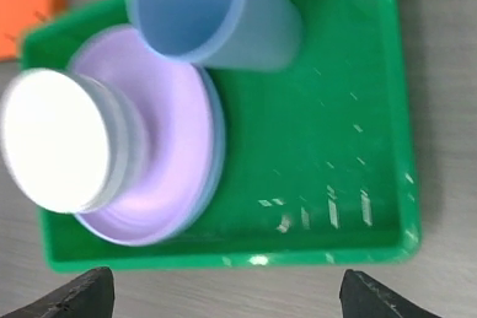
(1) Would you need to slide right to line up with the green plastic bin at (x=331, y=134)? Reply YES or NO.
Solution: YES
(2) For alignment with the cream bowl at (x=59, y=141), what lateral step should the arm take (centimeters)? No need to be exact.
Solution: Left by 14 cm
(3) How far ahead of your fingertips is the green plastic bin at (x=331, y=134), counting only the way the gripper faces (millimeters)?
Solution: Approximately 221 mm
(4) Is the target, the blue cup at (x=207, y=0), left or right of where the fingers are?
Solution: Left
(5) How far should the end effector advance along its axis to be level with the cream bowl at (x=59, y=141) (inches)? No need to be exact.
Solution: Approximately 9 in
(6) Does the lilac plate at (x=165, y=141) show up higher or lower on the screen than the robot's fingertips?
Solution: Higher
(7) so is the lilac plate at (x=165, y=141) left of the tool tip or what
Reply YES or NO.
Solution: YES
